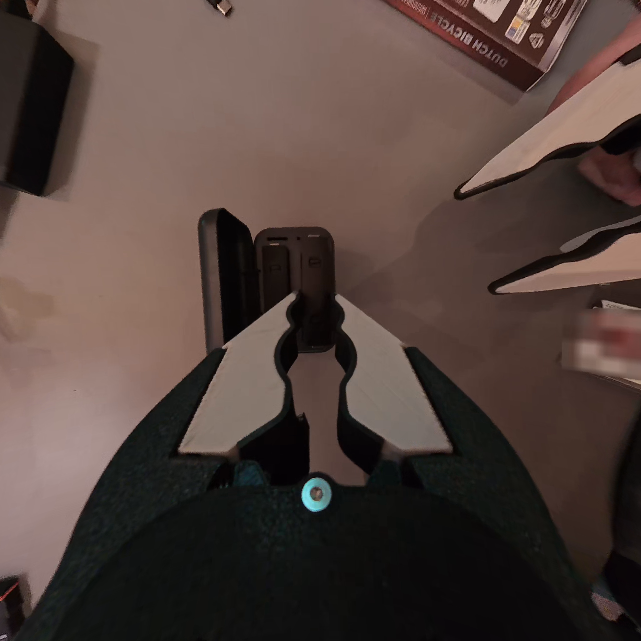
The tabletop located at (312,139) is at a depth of 204 millimetres.
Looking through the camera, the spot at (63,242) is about 199 millimetres away.
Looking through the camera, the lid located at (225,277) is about 124 millimetres away.
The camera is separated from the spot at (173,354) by 208 millimetres.
